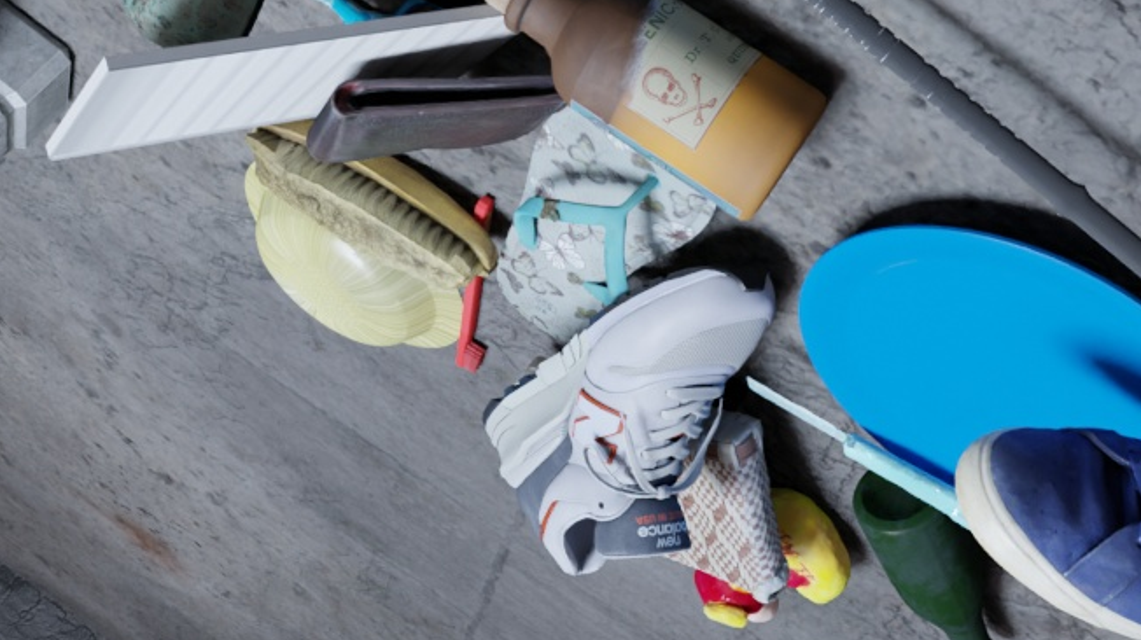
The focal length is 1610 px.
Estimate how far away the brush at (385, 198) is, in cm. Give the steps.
Opposite edges: (247, 136), (493, 269)
Physical size parallel to the image plane: about 17.1 cm
Size in the image = sqrt((493 - 247)^2 + (269 - 136)^2) = 280 px
Depth = focal length * physical size / size in the image = 1610 * 17.1 / 280 = 98.3 cm
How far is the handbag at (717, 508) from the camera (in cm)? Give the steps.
Opposite edges: (567, 551), (787, 551)
Physical size parallel to the image plane: about 13.6 cm
Size in the image = 787 - 567 = 220 px
Depth = focal length * physical size / size in the image = 1610 * 13.6 / 220 = 99.5 cm
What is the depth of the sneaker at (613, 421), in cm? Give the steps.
Opposite edges: (665, 279), (663, 555)
Physical size parallel to the image plane: about 15.2 cm
Size in the image = sqrt((665 - 663)^2 + (555 - 279)^2) = 276 px
Depth = focal length * physical size / size in the image = 1610 * 15.2 / 276 = 88.7 cm
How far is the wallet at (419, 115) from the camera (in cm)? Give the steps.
Opposite edges: (307, 131), (565, 101)
Physical size parallel to the image plane: about 13.0 cm
Size in the image = sqrt((565 - 307)^2 + (131 - 101)^2) = 260 px
Depth = focal length * physical size / size in the image = 1610 * 13.0 / 260 = 80.5 cm
